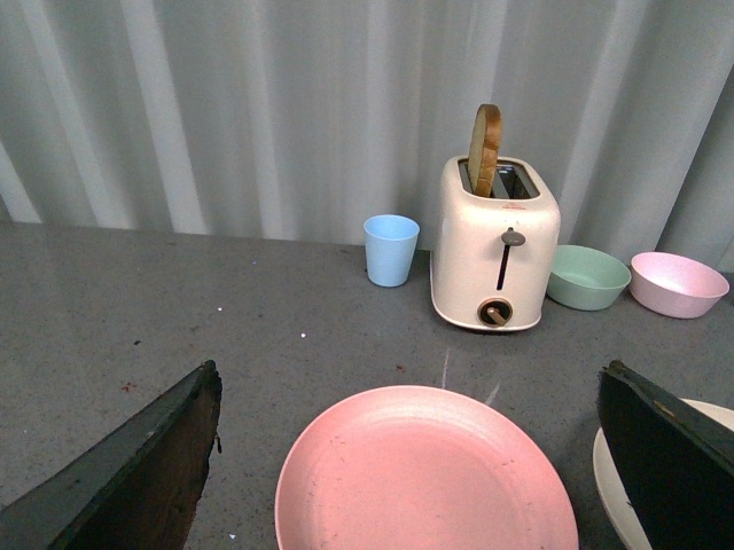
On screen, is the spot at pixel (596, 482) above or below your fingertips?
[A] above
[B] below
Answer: B
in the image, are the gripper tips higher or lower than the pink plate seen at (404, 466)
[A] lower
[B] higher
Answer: B
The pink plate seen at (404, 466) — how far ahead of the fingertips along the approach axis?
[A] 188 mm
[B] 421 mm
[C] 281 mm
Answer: A
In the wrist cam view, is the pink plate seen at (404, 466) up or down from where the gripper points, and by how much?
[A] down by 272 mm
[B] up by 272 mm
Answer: A
